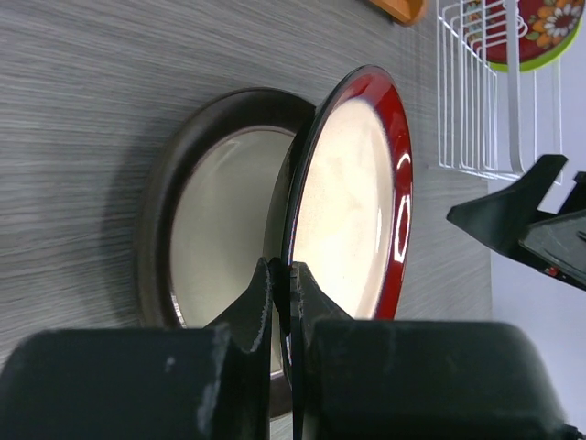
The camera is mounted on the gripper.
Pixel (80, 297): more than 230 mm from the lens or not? No
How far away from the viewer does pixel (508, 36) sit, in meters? 0.382 m
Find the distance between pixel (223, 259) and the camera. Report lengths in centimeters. 24.6 cm
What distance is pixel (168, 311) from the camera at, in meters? 0.181 m
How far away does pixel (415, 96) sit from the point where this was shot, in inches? 18.2 in
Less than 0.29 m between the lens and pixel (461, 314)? No
